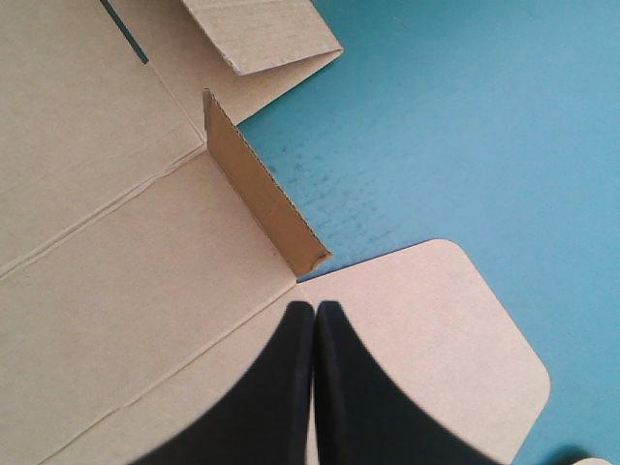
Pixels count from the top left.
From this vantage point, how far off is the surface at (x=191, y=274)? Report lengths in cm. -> I'd estimate 28 centimetres.
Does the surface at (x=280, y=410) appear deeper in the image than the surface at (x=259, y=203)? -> No.
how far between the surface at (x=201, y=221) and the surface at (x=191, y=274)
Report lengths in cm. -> Somewhere around 3 centimetres.
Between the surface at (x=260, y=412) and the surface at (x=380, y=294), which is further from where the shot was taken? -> The more distant is the surface at (x=380, y=294).
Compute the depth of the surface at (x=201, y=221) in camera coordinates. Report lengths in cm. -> About 29 centimetres.
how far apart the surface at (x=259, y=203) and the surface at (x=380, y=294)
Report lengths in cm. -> Close to 10 centimetres.
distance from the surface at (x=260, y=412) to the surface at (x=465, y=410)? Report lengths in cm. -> Around 26 centimetres, point to point.
